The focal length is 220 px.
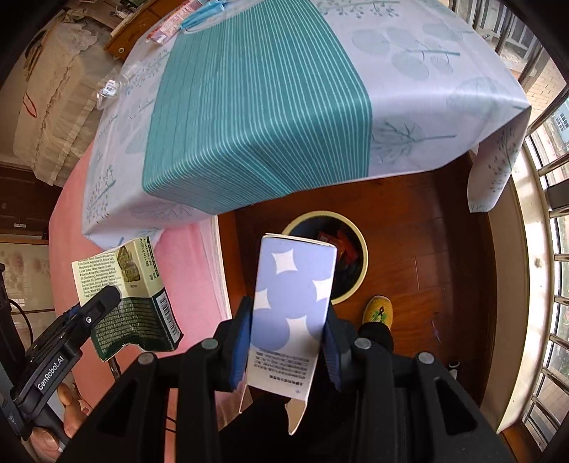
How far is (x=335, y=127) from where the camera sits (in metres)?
0.143

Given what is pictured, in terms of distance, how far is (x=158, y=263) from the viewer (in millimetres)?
399

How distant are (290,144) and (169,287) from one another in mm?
389

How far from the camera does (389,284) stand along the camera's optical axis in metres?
0.699

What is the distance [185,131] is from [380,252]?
70.3 centimetres

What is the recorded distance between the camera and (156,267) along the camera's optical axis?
0.482 feet

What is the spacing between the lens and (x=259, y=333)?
0.099 m

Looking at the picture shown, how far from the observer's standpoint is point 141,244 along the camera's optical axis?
0.138m

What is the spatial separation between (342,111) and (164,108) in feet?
0.680

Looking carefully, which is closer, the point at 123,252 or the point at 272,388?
the point at 272,388

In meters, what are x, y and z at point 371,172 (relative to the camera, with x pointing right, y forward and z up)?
(0.104, 0.238, 0.088)

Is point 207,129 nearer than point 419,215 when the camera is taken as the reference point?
Yes

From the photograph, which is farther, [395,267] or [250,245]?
[250,245]

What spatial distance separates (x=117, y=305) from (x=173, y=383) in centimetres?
12.3

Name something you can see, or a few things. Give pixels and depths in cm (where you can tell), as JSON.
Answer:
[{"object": "round bin", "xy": [359, 249]}, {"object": "yellow shoe", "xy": [378, 312], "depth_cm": 66.8}, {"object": "wooden floor", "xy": [426, 249], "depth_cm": 65.6}]

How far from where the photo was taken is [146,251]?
0.141 metres

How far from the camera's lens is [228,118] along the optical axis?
15.8 centimetres

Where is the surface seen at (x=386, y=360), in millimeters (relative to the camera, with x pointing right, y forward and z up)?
(36, 63, -41)
